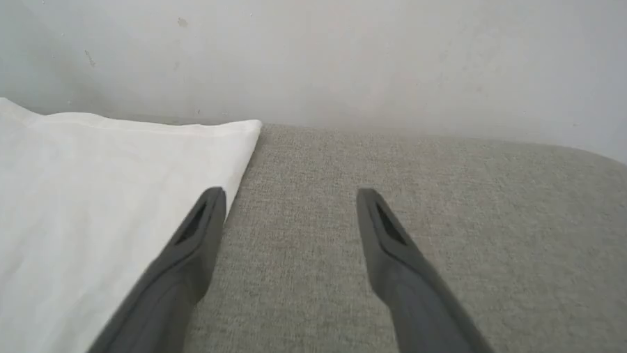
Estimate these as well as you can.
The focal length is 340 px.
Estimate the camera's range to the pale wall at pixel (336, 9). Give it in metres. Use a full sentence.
The range from the camera to the pale wall at pixel (336, 9) is 0.319 metres.
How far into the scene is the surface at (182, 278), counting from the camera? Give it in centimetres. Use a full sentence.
The camera sees the surface at (182, 278) at a depth of 7.7 centimetres.
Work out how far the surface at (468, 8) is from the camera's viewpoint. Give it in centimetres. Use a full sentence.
The surface at (468, 8) is at a depth of 31.0 centimetres.
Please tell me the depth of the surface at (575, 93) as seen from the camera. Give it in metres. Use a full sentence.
Looking through the camera, the surface at (575, 93) is about 0.359 metres away.
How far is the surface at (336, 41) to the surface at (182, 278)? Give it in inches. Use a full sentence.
The Euclidean distance from the surface at (336, 41) to the surface at (182, 278) measures 12.3 inches.
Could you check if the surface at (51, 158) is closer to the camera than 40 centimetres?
yes
